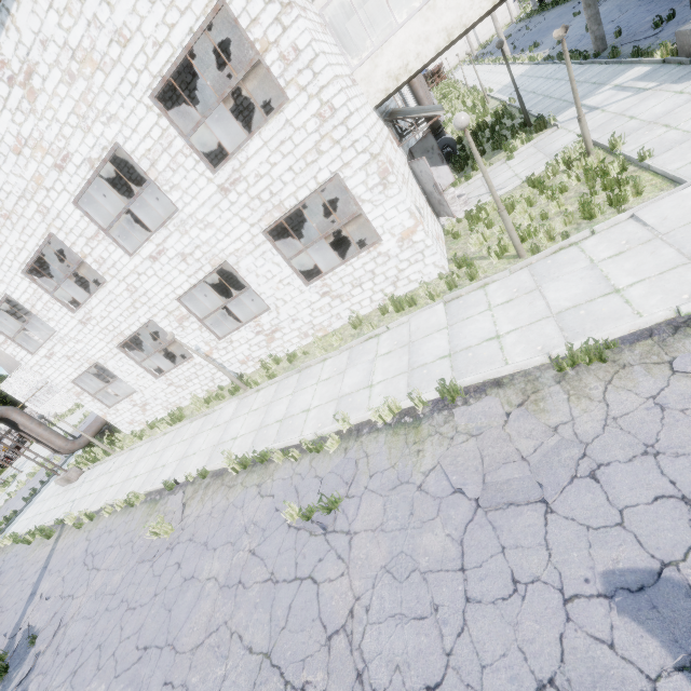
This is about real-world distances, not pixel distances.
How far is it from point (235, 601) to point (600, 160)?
13.0 meters

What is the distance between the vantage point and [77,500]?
15969mm

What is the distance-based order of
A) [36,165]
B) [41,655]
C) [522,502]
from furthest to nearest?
[36,165]
[41,655]
[522,502]

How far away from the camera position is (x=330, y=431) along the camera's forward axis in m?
7.24

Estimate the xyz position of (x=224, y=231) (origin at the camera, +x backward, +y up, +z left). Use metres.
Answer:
(-10.33, 3.41, 3.63)

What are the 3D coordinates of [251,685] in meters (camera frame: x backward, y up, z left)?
(-4.82, -4.74, 1.32)

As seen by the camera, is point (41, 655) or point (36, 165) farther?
point (36, 165)

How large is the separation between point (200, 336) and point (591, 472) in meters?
12.6

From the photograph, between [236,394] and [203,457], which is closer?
[203,457]

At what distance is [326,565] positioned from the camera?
5.46 m

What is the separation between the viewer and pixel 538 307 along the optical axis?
6.70 m

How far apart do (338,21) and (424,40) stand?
4265 millimetres

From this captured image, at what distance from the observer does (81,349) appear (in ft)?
48.9

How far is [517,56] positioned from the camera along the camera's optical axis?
3056 centimetres

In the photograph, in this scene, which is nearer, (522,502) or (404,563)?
(522,502)

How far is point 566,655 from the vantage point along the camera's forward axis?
3.21 meters

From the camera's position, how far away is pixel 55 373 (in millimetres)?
16297

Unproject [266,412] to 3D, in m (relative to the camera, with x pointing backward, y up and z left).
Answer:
(-10.58, -2.07, 2.43)

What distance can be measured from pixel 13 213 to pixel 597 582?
16.7 meters

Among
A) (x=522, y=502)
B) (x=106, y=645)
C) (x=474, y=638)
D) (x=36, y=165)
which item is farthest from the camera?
(x=36, y=165)

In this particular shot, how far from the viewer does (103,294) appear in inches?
500

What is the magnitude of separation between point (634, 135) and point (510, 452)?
9713mm

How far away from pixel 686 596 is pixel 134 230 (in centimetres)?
2621
